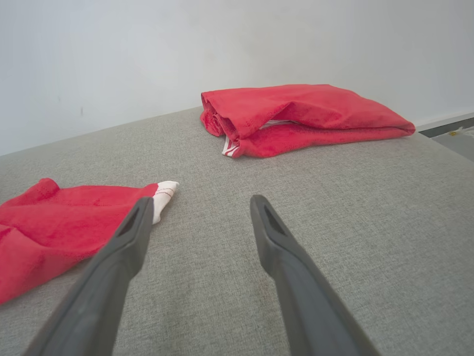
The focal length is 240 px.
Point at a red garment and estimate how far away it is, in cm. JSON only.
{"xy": [274, 120], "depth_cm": 27.3}
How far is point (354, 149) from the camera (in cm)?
25.4
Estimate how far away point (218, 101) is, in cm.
32.6
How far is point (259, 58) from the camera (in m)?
0.56
